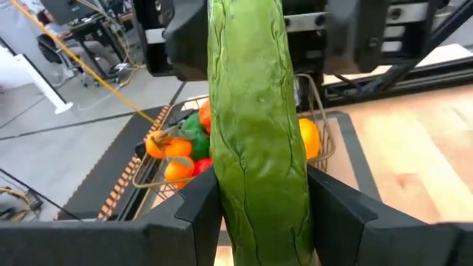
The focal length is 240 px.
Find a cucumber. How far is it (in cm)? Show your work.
Pixel: (259, 156)
Edge pixels: (210, 138), (298, 127)
Apparent span = √((298 - 210)² + (138 - 127)²) = 89 px
Real span ≈ 3.0 cm
Depth = focal length × real span / apparent span = 240 × 3.0 / 89 = 8.1 cm
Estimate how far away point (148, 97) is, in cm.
319.3
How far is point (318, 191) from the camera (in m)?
0.084
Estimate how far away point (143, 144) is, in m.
0.572
